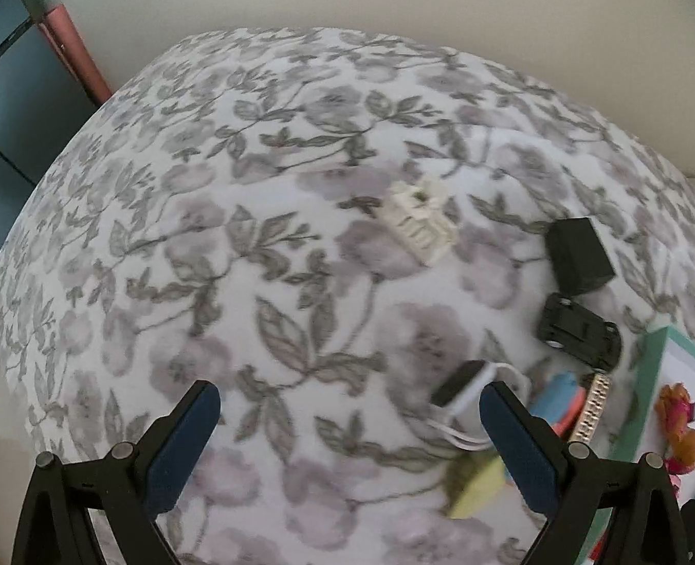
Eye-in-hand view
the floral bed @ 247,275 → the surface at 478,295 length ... 17 cm
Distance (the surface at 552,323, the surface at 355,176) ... 18 cm
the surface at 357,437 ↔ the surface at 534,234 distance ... 20 cm
